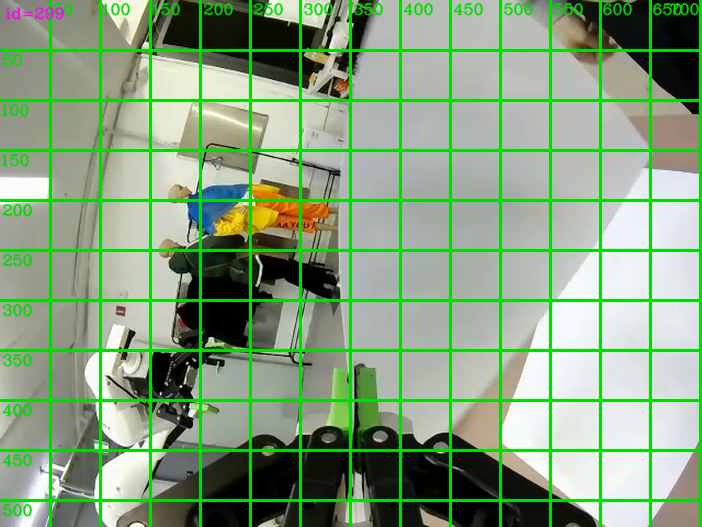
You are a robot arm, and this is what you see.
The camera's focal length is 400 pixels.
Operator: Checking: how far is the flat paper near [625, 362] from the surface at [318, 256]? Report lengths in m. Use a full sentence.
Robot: A straight line from the flat paper near [625, 362] to the surface at [318, 256] would be 4.14 m long.
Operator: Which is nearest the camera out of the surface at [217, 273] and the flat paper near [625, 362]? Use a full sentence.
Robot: Comparing how far the surface at [217, 273] and the flat paper near [625, 362] are from the camera, the nearer is the flat paper near [625, 362].
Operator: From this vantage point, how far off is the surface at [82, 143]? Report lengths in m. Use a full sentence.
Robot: The surface at [82, 143] lies at roughly 2.85 m from the camera.
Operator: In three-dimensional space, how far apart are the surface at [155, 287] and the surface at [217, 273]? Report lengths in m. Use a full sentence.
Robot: The real-world distance between the surface at [155, 287] and the surface at [217, 273] is approximately 1.06 m.
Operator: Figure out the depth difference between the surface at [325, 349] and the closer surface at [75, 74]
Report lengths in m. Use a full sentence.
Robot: The depth gap between the surface at [75, 74] and the farther surface at [325, 349] is 1.60 m.
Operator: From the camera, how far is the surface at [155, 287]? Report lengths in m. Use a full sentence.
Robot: By my estimate, the surface at [155, 287] is 3.87 m from the camera.
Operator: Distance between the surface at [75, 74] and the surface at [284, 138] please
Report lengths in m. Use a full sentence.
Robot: The straight-line distance between the surface at [75, 74] and the surface at [284, 138] is 2.26 m.
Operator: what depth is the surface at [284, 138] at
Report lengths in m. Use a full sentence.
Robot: Measured from the camera, the surface at [284, 138] is 3.99 m away.
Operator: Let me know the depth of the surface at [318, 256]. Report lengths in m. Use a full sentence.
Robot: Looking through the camera, the surface at [318, 256] is about 4.36 m away.
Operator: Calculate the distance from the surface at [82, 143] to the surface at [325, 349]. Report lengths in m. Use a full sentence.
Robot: The surface at [82, 143] and the surface at [325, 349] are 3.08 m apart.
